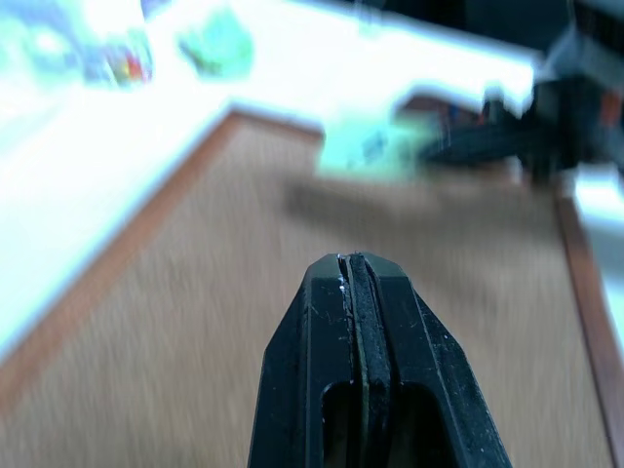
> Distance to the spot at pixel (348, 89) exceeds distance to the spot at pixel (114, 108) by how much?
77 mm
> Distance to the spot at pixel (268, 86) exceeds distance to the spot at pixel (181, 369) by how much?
245 mm
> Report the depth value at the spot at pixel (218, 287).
223 mm
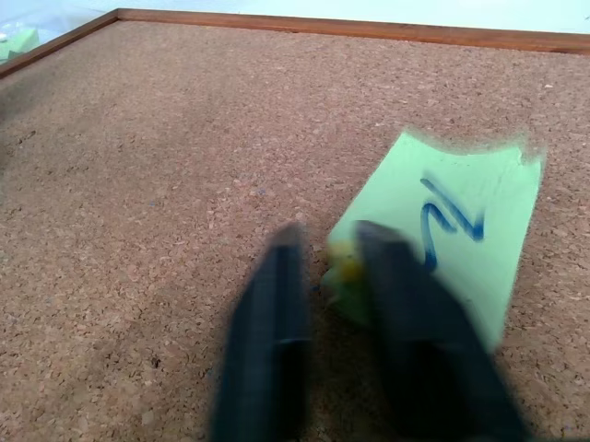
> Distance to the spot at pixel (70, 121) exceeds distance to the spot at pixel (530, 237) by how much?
84 mm
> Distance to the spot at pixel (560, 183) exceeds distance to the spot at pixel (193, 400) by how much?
33 mm
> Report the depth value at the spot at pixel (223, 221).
128 mm
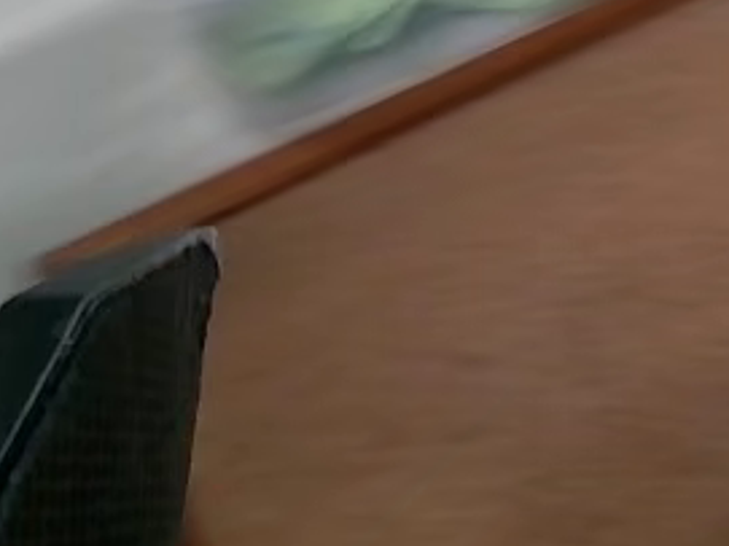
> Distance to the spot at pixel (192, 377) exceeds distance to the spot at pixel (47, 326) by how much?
21 mm
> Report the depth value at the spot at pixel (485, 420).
234 mm
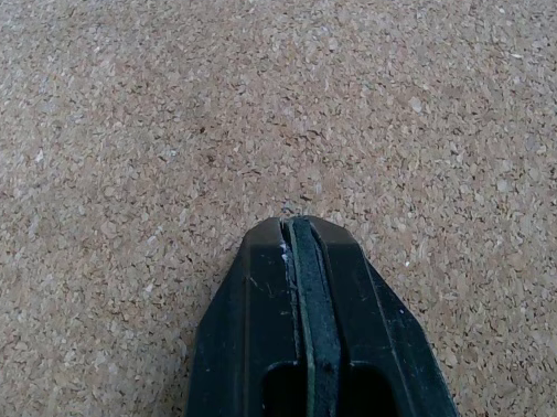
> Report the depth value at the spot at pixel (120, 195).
112 mm
